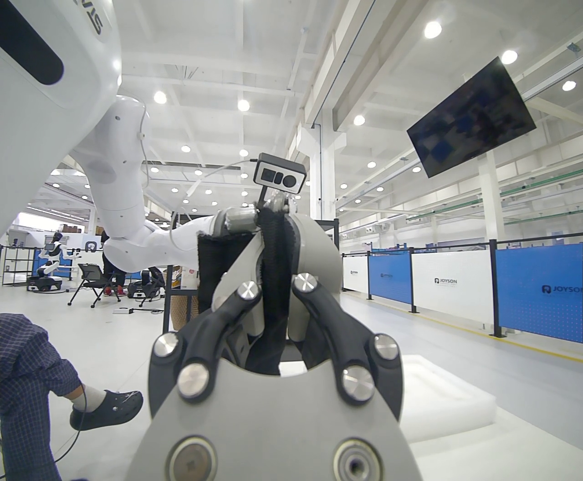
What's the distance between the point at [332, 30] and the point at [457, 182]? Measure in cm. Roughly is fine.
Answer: The distance is about 380cm.
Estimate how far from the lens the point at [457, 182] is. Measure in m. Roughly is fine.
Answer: I'd estimate 4.39m.
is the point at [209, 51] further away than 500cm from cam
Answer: no
